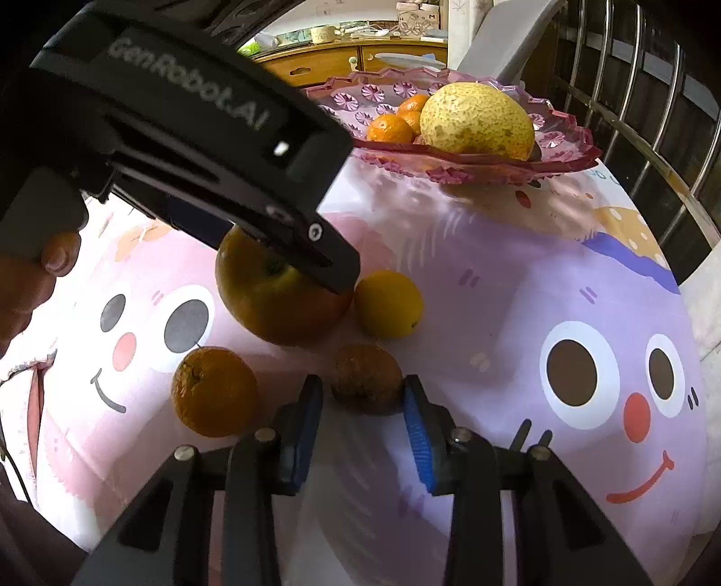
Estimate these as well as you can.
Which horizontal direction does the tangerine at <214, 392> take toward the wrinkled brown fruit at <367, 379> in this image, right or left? Right.
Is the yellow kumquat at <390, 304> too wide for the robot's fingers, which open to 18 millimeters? Yep.
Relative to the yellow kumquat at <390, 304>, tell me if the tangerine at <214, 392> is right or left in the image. Left.
